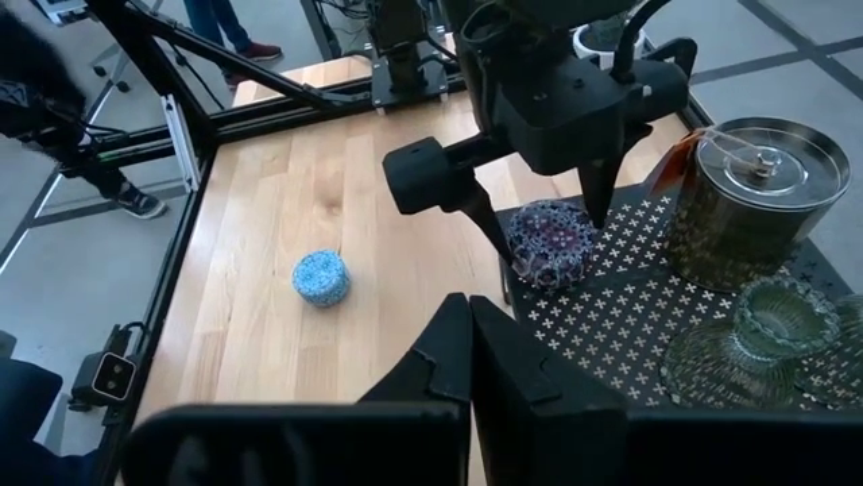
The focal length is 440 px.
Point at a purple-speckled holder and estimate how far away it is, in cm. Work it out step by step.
Location: (552, 242)
Opposite edges: (545, 200), (561, 287)
Apparent span = √((561 − 545)² + (287 − 200)²) = 88 px
True span ≈ 6.9 cm
Distance = focal length × true span / apparent span = 440 × 6.9 / 88 = 34.5 cm
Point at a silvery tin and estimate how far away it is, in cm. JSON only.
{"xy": [745, 182], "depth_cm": 25.2}
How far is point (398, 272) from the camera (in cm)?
52.8
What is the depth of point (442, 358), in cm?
7.2
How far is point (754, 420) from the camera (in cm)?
3.4
